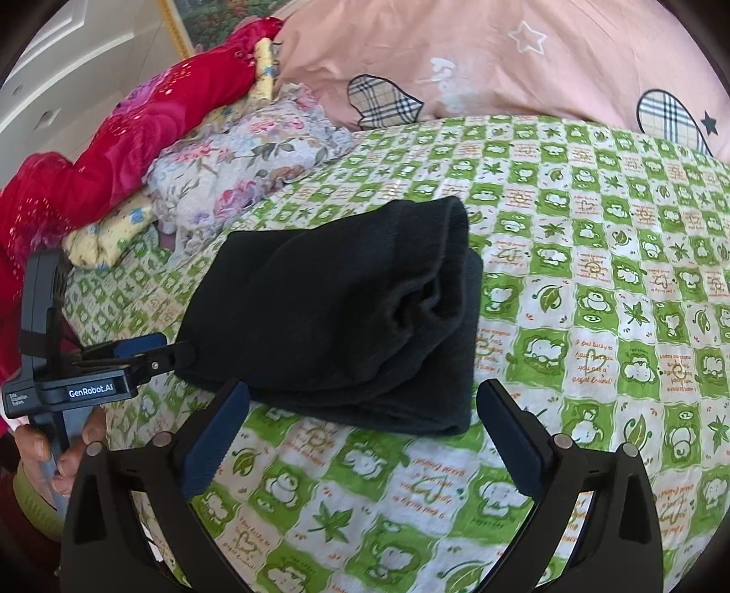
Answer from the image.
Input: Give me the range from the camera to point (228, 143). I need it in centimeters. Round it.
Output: Approximately 45cm.
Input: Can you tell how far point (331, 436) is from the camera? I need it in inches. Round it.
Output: Close to 7in.
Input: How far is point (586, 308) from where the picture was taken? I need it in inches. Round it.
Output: Around 6in.
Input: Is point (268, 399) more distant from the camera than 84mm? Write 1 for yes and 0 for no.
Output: 1
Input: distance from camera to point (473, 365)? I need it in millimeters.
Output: Close to 136mm.
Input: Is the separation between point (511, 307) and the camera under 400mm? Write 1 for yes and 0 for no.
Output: 1
